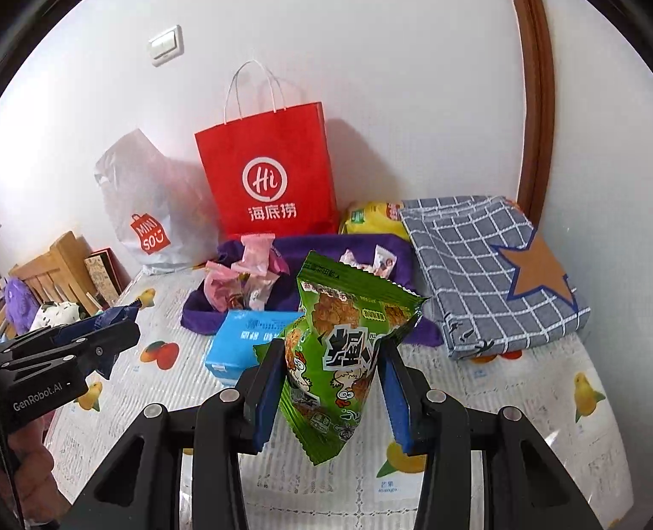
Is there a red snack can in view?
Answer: No.
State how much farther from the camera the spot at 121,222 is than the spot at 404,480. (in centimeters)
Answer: About 27.4 cm.
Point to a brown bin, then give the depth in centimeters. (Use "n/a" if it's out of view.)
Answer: n/a
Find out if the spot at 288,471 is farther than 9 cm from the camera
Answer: Yes.
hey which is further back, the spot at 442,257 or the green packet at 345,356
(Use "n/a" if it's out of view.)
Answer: The spot at 442,257.
